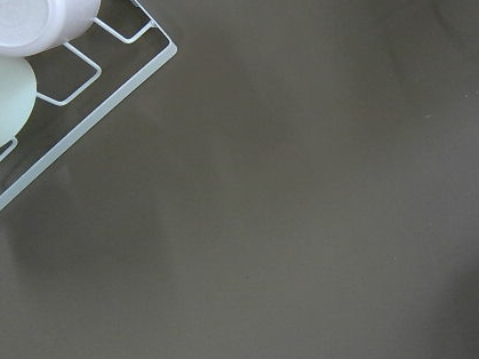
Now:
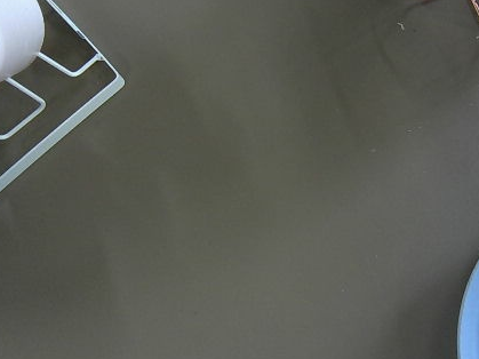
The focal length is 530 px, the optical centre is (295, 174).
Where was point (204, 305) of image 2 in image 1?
[255, 270]
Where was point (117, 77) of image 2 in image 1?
[170, 43]
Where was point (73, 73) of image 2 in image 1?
[128, 40]
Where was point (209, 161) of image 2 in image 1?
[261, 127]
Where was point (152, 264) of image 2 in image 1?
[205, 228]
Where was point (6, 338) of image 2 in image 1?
[65, 297]
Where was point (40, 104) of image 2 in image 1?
[96, 71]
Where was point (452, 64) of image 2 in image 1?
out of view
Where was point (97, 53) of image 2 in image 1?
[151, 20]
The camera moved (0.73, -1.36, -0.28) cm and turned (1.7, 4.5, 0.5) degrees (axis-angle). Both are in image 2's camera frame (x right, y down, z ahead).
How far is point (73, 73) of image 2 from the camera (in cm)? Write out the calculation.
Same point in image 1: (128, 40)
Lens distortion: small
Without the rotation = (128, 40) rotated by (-1.7, -4.5, -0.5) degrees = (81, 55)
Disparity in y = 55 - 73 = -18 px
Pixels from centre = 55 - 174 = -119 px
Depth = (focal length * move down - pixels from centre * move ahead) / disparity = (530 * (-1.36) - (-119) * (-0.28)) / (-18) = (-720.8 - 33.32) / (-18) = -754.12 / (-18) = 41.9 cm
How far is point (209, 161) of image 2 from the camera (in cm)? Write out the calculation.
Same point in image 1: (261, 127)
Lens distortion: small
Without the rotation = (261, 127) rotated by (-1.7, -4.5, -0.5) degrees = (219, 143)
Disparity in y = 143 - 161 = -18 px
Pixels from centre = 143 - 174 = -31 px
Depth = (focal length * move down - pixels from centre * move ahead) / disparity = (530 * (-1.36) - (-31) * (-0.28)) / (-18) = (-720.8 - 8.68) / (-18) = -729.48 / (-18) = 40.5 cm
